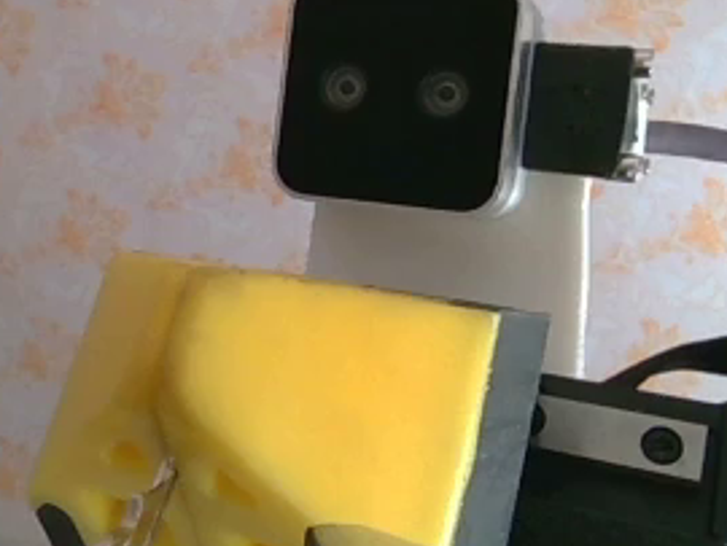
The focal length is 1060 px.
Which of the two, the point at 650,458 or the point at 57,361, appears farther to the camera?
the point at 57,361

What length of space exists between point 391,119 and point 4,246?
21.81 inches

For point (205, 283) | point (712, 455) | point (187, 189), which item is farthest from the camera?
point (187, 189)

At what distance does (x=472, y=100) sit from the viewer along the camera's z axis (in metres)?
0.186

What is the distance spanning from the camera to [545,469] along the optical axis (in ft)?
0.581

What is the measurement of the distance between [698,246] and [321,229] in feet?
1.718

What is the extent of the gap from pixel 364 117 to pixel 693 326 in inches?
21.35

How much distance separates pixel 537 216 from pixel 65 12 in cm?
52.9

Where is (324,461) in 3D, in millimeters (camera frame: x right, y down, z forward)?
(-4, 18, 107)

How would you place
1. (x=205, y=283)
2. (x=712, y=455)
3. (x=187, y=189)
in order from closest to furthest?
1. (x=205, y=283)
2. (x=712, y=455)
3. (x=187, y=189)

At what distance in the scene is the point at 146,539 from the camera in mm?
122

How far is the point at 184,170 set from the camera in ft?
2.201

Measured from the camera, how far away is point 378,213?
0.638ft

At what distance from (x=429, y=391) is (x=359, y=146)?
8.6 cm

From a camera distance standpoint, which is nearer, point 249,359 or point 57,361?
point 249,359

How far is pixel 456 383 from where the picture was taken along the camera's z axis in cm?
11.5

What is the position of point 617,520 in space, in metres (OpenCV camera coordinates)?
(0.036, 0.036, 0.168)

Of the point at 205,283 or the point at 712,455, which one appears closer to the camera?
the point at 205,283

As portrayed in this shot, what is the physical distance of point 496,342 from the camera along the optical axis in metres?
0.119

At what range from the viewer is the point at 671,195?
672 millimetres

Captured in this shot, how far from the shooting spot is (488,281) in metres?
0.190

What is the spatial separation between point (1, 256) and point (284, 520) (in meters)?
0.627

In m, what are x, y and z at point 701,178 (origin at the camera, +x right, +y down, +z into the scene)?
(0.196, -0.057, 0.669)
